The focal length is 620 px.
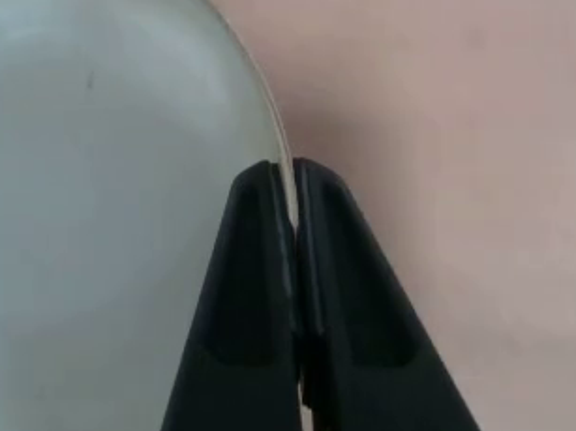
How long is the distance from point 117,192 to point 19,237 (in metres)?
0.030

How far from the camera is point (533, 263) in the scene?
16.7cm

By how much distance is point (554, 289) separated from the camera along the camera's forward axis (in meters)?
0.165

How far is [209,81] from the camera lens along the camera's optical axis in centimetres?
14.3

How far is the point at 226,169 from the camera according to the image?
144 mm

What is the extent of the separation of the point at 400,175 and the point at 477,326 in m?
0.045

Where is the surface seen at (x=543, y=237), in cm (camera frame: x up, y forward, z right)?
(-0.6, 16.8, 6.7)

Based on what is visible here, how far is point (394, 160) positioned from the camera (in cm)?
17.4

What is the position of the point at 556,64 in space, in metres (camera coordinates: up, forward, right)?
(0.043, 0.178, 0.076)

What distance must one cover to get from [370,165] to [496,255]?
0.133ft

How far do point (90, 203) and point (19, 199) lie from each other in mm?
20

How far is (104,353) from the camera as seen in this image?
0.498ft

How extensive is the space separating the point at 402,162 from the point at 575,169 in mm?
46

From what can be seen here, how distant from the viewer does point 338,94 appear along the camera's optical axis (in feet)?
0.583

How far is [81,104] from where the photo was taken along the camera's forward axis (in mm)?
151

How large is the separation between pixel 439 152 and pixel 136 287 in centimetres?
9.0

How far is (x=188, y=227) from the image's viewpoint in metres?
0.148

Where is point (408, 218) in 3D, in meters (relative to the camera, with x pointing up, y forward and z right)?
(-0.001, 0.170, 0.032)
